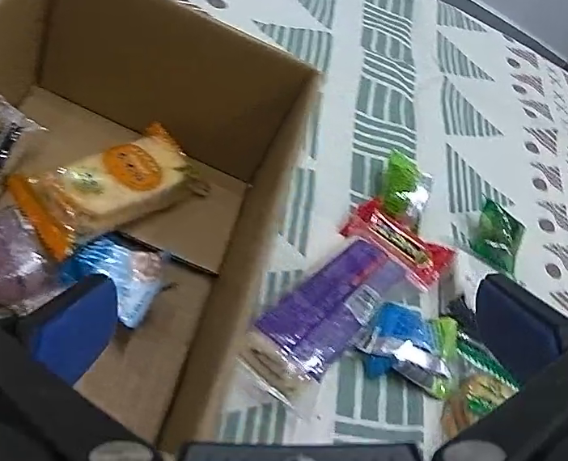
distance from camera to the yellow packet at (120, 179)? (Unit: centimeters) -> Depth: 27.1 cm.
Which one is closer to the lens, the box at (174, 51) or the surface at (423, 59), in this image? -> Should be the box at (174, 51).
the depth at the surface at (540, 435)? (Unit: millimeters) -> It's roughly 67 mm from the lens.
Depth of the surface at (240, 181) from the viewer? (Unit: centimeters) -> Looks like 34.2 cm.
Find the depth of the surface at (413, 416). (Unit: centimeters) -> About 32.4 cm.
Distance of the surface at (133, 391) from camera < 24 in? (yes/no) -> Yes
